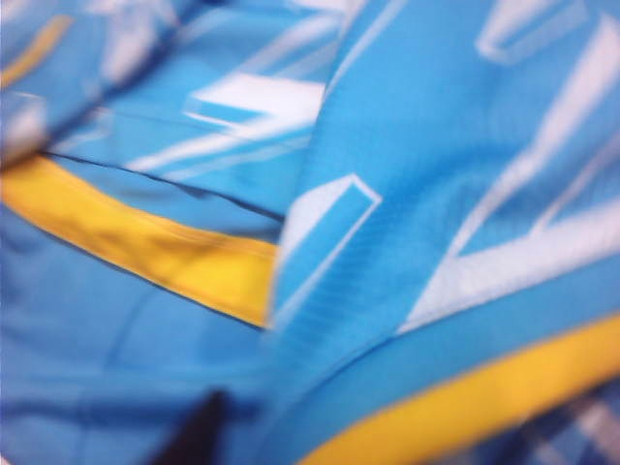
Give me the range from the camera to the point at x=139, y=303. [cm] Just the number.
19.5

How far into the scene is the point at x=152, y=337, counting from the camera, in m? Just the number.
0.188

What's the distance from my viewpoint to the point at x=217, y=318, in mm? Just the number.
178

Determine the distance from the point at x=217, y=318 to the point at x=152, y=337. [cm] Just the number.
3.3

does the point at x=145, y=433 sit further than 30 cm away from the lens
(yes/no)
No

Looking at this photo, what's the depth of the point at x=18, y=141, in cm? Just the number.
24.8

